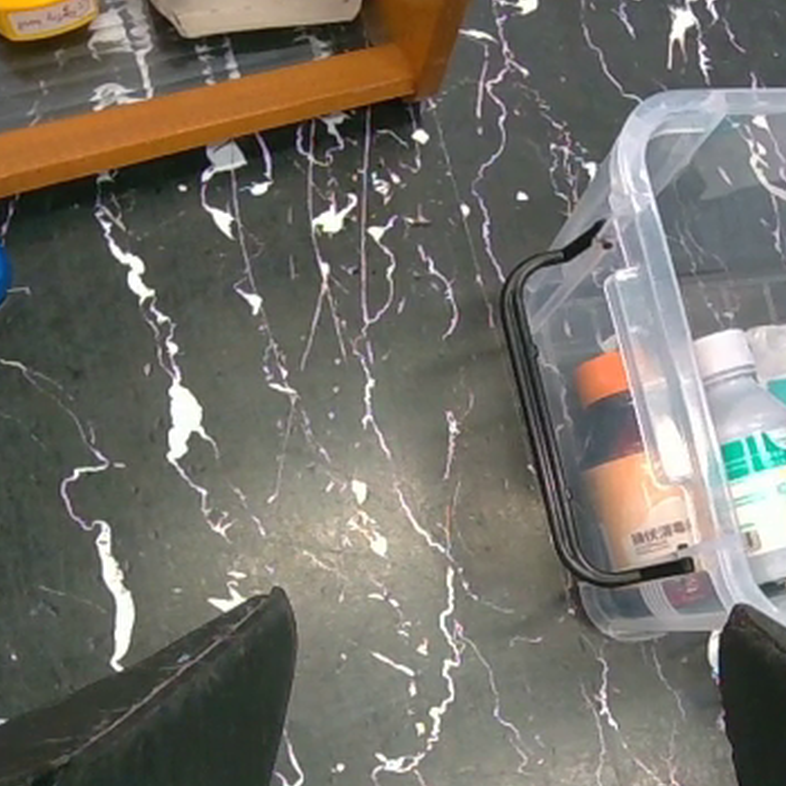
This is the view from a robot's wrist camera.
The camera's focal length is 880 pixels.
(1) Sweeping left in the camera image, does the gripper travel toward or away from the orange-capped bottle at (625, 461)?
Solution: away from
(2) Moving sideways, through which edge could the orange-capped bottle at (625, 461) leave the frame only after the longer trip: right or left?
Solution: left
